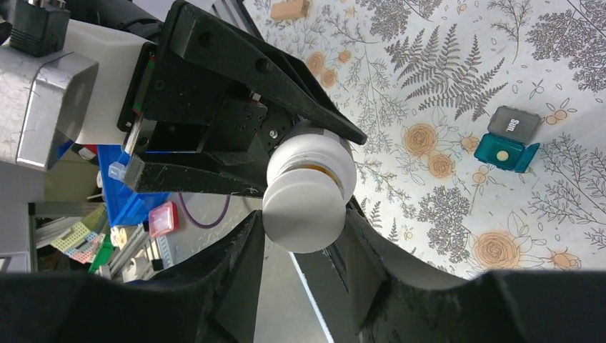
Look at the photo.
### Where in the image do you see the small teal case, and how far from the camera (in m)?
x=506, y=151, 0.299 meters

